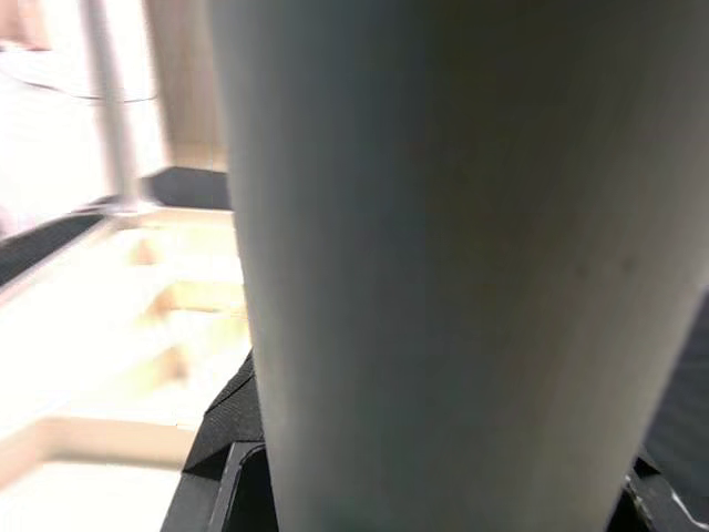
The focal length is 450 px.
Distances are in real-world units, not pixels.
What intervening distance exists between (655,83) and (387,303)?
31mm

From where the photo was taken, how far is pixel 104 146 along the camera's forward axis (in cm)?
46.2

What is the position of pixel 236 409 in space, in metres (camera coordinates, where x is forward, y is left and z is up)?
(0.070, 0.019, -0.024)

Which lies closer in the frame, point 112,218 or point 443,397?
point 443,397

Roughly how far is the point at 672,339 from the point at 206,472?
62mm

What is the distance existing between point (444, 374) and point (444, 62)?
3.1cm

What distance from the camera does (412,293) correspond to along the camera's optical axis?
4.5 cm

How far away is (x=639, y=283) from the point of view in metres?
0.045

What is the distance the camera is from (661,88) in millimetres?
38

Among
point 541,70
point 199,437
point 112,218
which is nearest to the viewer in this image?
point 541,70

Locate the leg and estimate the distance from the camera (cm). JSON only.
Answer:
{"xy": [442, 277], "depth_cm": 4.4}

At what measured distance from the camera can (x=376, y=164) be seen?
0.041m

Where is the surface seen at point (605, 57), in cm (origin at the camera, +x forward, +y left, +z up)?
(3.7, -2.0, 1.7)

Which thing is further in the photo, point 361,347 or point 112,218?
point 112,218

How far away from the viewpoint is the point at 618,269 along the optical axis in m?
0.044

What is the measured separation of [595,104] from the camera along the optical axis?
0.038m

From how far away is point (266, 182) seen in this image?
0.047m
